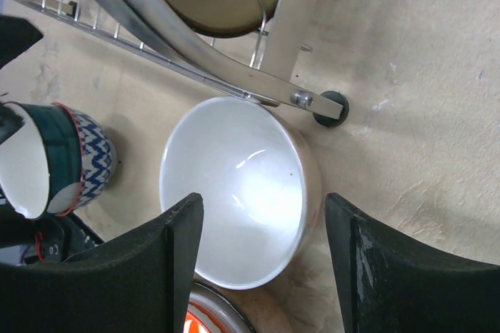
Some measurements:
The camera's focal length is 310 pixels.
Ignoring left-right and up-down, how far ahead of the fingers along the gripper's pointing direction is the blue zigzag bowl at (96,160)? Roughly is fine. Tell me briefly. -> About 11 cm, forward only.
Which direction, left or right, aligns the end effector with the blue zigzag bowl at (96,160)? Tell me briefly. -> Left!
